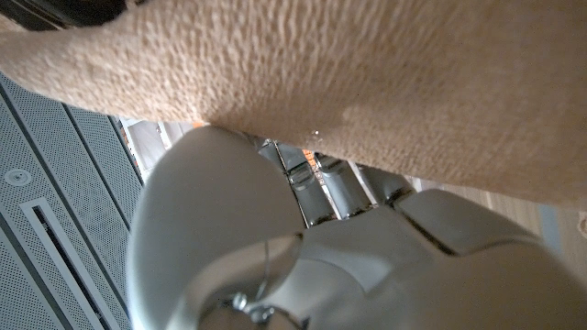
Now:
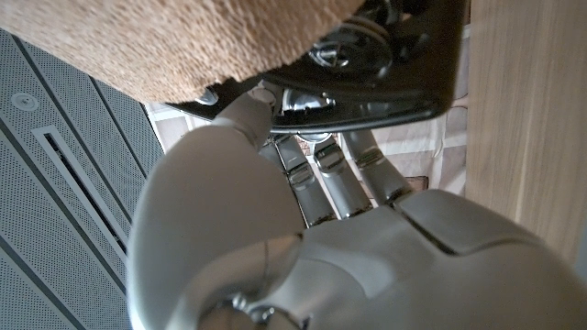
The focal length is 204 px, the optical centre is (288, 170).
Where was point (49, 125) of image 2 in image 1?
[39, 197]
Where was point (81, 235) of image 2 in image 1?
[59, 317]
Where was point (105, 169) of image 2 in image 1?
[94, 238]
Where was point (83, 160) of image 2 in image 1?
[70, 232]
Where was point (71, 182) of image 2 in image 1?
[55, 257]
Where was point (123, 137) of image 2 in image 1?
[114, 202]
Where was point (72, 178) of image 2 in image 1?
[57, 252]
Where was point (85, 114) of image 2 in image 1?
[78, 184]
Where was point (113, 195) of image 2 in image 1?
[100, 266]
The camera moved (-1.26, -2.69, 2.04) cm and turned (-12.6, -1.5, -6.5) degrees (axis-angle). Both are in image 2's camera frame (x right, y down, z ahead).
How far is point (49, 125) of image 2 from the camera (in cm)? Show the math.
Same point in image 1: (39, 197)
Lens distortion: small
With the camera's turn undone = (39, 197) rotated by (12.6, 1.5, 6.5) degrees = (51, 124)
Disparity in x = 51 - 49 = 2 px, too small to triangulate
Depth: about 93.7 cm
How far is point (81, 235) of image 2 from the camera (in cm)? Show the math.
Same point in image 1: (59, 317)
Lens distortion: small, but non-square pixels can throw off triangulation
Depth: about 101.4 cm
